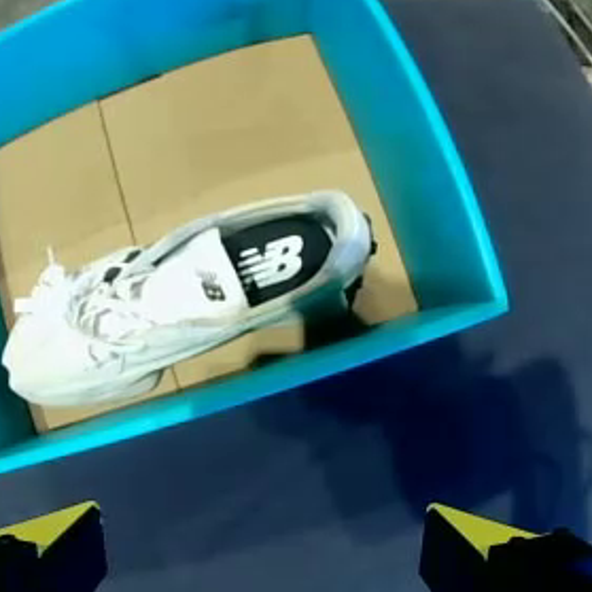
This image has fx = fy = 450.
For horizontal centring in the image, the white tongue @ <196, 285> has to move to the right.
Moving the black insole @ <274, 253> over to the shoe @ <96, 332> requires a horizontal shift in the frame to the left.
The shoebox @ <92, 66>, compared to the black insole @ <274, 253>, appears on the left side in the image.
